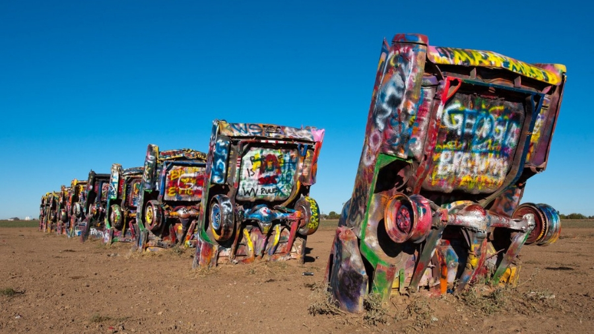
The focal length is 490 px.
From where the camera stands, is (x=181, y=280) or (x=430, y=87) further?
(x=181, y=280)

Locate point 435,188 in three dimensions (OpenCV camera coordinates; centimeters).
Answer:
(151, 23, 538)

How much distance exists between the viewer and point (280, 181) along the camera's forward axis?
10086 millimetres

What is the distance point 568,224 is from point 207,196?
1478 inches

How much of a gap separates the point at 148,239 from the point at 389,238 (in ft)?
30.7

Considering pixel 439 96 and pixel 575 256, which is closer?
pixel 439 96

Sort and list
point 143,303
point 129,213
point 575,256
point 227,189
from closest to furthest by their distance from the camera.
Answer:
1. point 143,303
2. point 227,189
3. point 575,256
4. point 129,213

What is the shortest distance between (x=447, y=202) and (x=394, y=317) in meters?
1.48

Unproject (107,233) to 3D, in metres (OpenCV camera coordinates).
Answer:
(-6.49, 2.29, 16.81)

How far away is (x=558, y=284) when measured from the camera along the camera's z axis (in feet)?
25.1

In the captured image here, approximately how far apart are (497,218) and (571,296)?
2.14 metres

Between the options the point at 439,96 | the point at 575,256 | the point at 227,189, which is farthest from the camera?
the point at 575,256

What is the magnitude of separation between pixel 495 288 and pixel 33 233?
85.8ft

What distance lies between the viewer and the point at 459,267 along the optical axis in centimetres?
595

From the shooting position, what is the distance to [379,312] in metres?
5.11

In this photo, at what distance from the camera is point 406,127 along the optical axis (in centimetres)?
497

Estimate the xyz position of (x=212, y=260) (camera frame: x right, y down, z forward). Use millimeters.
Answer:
(-1670, 1839, 9688)

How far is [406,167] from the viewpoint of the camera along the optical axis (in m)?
5.14

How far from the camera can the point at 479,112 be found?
520 cm

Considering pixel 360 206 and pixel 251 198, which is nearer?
pixel 360 206

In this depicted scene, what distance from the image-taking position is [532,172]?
221 inches

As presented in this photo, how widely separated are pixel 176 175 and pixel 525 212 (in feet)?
29.7

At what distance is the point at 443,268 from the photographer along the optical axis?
5730mm
